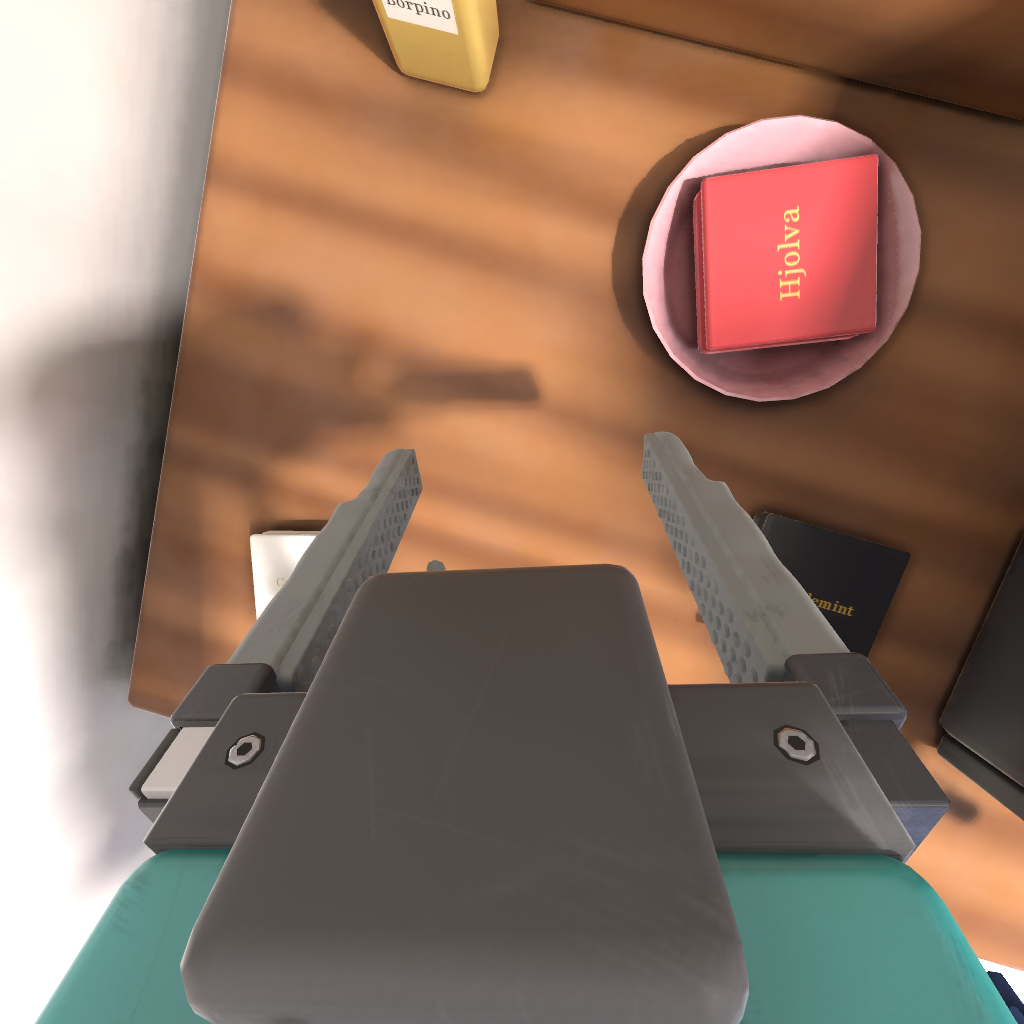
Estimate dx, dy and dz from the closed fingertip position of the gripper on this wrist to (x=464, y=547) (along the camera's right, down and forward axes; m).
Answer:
(-0.032, 0.038, 0.087)

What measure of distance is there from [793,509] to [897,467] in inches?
2.11

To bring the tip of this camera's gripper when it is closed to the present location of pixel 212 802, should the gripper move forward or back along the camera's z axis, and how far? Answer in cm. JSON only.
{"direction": "back", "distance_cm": 11.4}

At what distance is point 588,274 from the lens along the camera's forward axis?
0.756 ft

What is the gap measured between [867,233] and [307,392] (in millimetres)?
269

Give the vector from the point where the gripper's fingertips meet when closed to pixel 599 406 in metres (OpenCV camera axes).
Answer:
(0.039, -0.036, 0.071)

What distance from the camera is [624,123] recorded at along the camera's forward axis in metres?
0.220

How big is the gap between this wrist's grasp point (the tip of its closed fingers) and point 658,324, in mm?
103

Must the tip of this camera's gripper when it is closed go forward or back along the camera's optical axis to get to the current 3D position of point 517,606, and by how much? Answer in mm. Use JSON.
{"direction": "back", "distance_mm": 122}

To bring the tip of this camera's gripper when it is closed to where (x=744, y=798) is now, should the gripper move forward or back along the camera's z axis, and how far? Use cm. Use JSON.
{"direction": "back", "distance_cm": 11.9}

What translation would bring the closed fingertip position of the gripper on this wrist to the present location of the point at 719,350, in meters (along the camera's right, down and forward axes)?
(0.089, -0.056, 0.044)

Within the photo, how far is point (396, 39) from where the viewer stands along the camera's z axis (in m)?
0.200

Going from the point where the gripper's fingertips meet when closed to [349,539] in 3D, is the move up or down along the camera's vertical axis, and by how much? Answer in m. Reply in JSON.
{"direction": "down", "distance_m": 0.025}

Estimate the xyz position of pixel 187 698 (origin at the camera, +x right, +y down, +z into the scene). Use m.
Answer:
(-0.053, 0.031, 0.076)

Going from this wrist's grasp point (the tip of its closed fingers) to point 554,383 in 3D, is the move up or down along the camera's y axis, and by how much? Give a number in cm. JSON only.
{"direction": "up", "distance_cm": 4.8}

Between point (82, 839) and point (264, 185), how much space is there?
42.7 centimetres

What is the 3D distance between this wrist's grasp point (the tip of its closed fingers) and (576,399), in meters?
0.087

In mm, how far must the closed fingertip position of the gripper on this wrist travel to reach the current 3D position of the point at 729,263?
128

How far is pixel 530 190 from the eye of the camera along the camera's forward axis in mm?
227

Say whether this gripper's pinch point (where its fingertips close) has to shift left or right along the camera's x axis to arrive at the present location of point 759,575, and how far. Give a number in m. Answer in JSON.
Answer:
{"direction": "right", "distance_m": 0.043}
